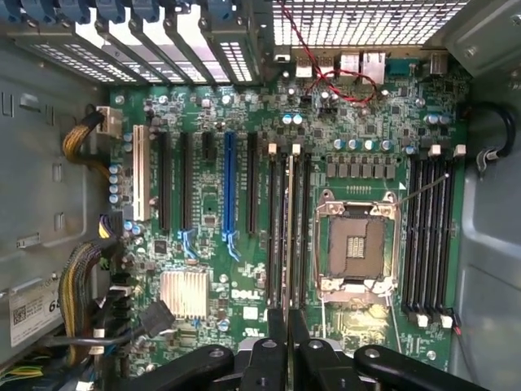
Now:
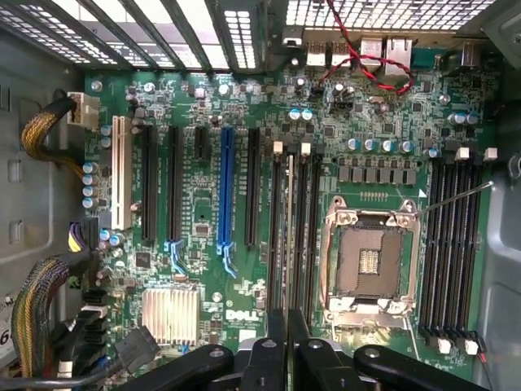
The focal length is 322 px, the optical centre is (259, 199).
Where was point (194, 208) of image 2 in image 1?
[202, 202]
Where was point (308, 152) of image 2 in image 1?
[298, 152]
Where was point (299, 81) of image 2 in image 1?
[290, 91]
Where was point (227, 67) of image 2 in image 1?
[228, 80]
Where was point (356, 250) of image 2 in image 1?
[344, 237]
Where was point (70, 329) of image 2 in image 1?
[100, 306]
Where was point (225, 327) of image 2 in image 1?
[231, 304]
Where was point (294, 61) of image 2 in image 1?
[285, 73]
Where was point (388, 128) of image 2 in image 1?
[370, 129]
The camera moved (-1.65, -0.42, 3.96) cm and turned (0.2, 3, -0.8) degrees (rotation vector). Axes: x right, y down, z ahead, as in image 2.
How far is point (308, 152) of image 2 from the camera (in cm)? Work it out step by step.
Match in image 1: (298, 152)
Lens distortion: small
With the camera's turn undone = (298, 152) rotated by (-0.2, -3, 0.8) degrees = (282, 154)
Parallax in x = 282 − 308 = -26 px
Pixels from centre = 282 − 259 = 23 px
Depth = (focal length × move right − pixels from centre × move ahead) ÷ parallax = (322 × (-1.65) − 23 × 3.96) ÷ (-26) = (-531.3 − 91.08) ÷ (-26) = -622.38 ÷ (-26) = 23.9 cm
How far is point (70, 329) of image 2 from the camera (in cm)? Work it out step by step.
Match in image 1: (100, 306)
Lens distortion: small
With the camera's turn undone = (100, 306) rotated by (-0.2, -3, 0.8) degrees = (77, 308)
Parallax in y = 308 − 329 = -21 px
Pixels from centre = 308 − 199 = 109 px
Depth = (focal length × move down − pixels from centre × move ahead) ÷ parallax = (322 × (-0.42) − 109 × 3.96) ÷ (-21) = (-135.24 − 431.64) ÷ (-21) = -566.88 ÷ (-21) = 27.0 cm
